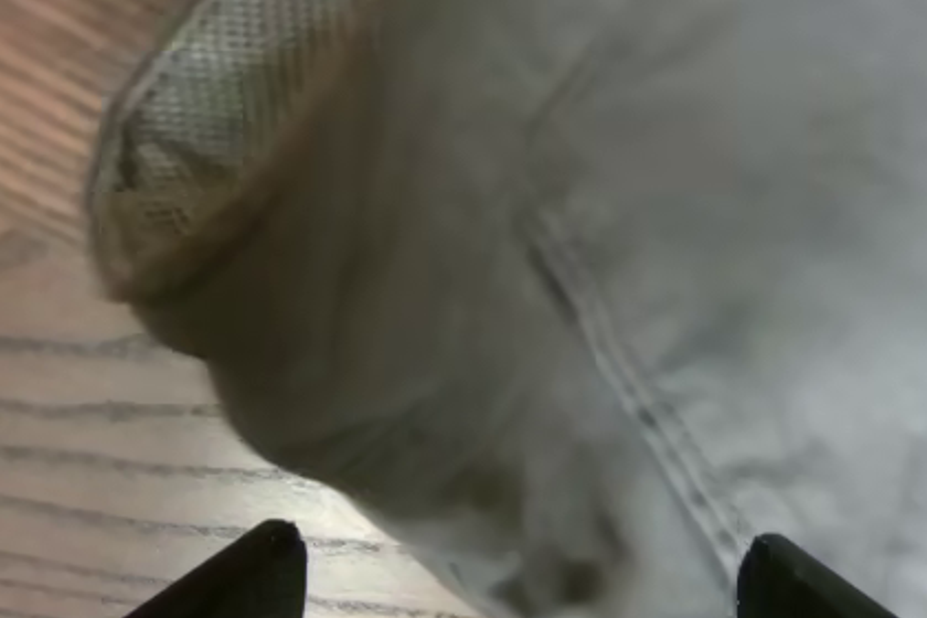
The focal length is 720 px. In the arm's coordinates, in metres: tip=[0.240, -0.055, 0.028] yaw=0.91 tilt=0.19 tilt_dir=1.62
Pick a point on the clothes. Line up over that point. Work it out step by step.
Clothes: at (548, 352)
Spot straight below the gripper: (499, 456)
Error right in the image ≈ 0.008 m
Error up in the image ≈ 0.018 m
Image right, in the arm's axes = (cos(yaw), sin(yaw)) = (cos(0.91), sin(0.91)) = (0.614, 0.790)
Image up, in the arm's axes = (-sin(yaw), cos(yaw)) = (-0.790, 0.614)
Move = error right · image right + error up · image up = 0.008 · (0.614, 0.790) + 0.018 · (-0.790, 0.614) = (-0.009, 0.017) m
New position = tip + move = (0.240, -0.055) + (-0.009, 0.017) = (0.231, -0.038) m
Length of the move = √((-0.009)² + 0.017²) = 0.019 m
Already lined up (within 0.02 m)? 0.019 < 0.02, so yes
